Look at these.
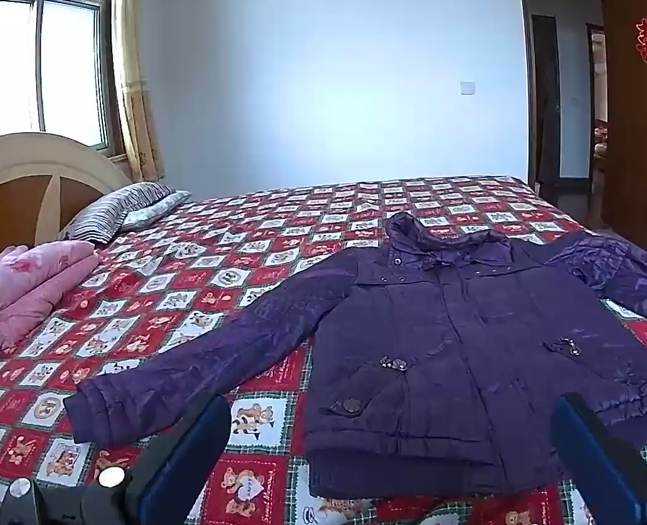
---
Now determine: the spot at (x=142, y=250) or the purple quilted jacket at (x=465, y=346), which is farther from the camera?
The spot at (x=142, y=250).
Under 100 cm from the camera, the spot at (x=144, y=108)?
No.
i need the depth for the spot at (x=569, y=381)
34.4 cm.
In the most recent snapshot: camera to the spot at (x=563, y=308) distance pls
48.5 cm.
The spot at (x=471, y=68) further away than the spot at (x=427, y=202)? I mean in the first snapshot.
Yes.
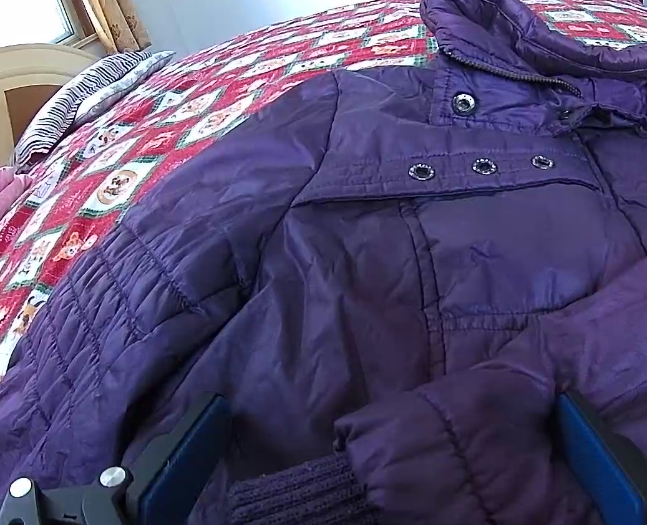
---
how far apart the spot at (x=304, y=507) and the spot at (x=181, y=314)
8.4 cm.
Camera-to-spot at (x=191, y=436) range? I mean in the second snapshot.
8.6 cm.
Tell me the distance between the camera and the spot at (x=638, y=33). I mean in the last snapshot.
34.4 cm.
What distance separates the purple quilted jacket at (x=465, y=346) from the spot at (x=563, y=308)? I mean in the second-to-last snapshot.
18.2 cm.
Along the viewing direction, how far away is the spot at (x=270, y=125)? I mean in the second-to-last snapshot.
248.4 cm.
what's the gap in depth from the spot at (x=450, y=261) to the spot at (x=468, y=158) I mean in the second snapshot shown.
3.9 cm.
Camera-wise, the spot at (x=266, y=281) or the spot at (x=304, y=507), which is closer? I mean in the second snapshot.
The spot at (x=304, y=507).
